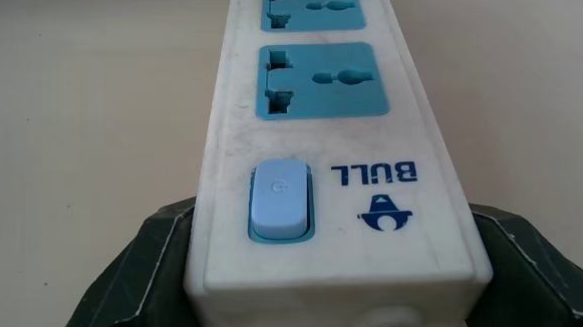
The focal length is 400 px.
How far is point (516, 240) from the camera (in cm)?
6.8
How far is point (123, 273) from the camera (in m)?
0.063
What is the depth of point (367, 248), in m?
0.069
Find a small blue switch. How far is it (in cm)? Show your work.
Position in the image: (280, 186)
Endpoints: (252, 199), (307, 199)
Size in pixels = 307 - 252 = 55 px
Physical size ≈ 1.0 cm
Distance from the camera = focal length × physical size / size in pixels = 400 × 1.0 / 55 = 7.3 cm
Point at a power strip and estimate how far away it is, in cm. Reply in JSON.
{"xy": [335, 236], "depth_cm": 7.0}
